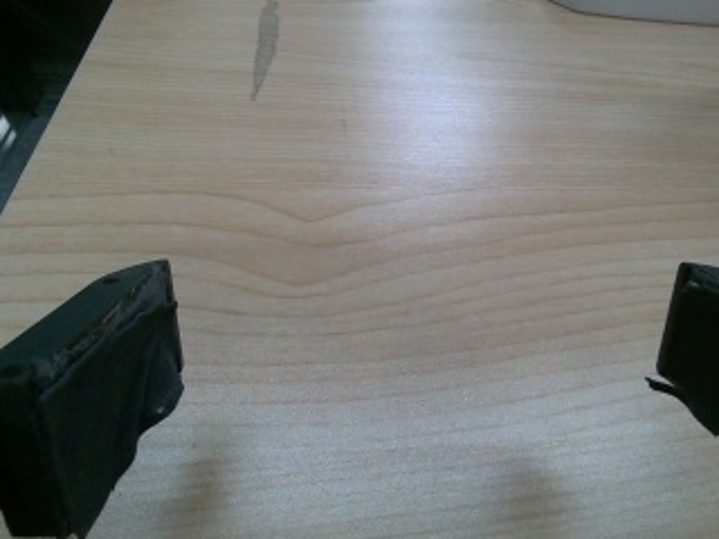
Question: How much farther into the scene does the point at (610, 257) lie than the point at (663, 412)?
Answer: 3.2 cm

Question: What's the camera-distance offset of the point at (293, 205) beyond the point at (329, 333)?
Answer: 2.8 cm

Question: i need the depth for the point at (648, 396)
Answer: 12.3 cm

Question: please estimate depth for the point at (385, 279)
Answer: 13.9 cm

